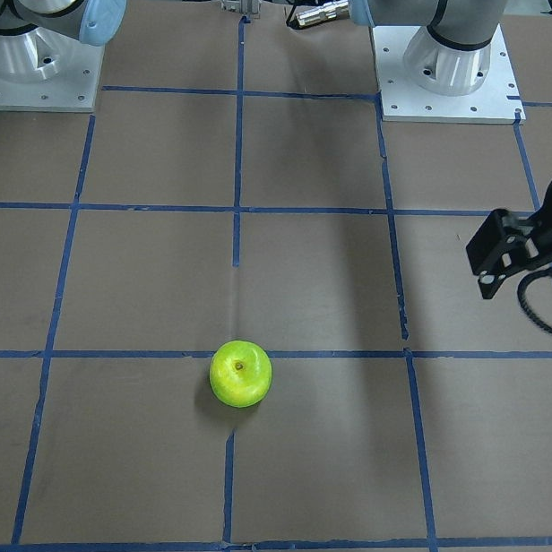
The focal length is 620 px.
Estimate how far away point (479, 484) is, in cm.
78.0
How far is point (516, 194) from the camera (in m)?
1.010
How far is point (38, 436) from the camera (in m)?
0.786
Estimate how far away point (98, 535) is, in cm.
73.4
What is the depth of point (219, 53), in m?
1.142
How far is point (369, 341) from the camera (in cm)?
86.9
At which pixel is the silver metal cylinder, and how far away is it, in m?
(327, 11), 1.179 m
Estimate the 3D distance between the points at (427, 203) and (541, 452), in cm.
40.1
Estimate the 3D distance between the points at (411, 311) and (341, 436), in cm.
21.1
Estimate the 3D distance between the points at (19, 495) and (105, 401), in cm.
14.6
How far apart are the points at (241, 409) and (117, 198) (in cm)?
39.1
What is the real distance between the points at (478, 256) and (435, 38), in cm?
65.1
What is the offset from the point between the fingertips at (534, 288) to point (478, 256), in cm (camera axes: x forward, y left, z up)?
-5.1, 6.6, 2.9
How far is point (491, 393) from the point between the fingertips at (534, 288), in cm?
32.2
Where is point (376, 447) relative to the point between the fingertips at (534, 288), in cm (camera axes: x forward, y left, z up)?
23.8, 10.7, -21.3
